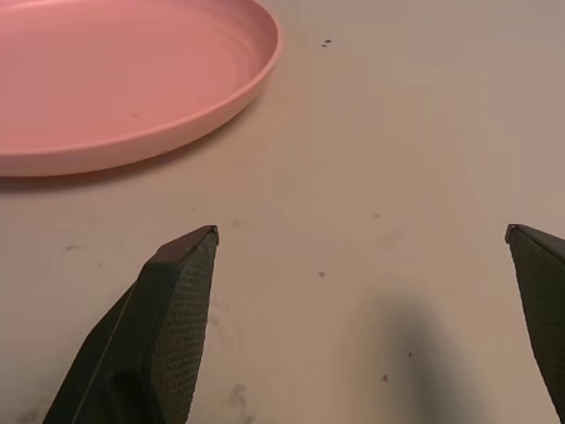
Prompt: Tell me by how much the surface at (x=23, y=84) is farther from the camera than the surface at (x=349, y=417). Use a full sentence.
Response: From the camera, the surface at (x=23, y=84) is more distant than the surface at (x=349, y=417) by 111 millimetres.

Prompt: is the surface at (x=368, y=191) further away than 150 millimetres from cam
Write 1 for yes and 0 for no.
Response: 1

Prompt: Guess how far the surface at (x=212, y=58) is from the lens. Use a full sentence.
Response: The range from the camera to the surface at (x=212, y=58) is 264 millimetres.

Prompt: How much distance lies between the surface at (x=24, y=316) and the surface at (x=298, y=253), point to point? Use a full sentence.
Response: distance from the surface at (x=24, y=316) to the surface at (x=298, y=253) is roughly 89 millimetres

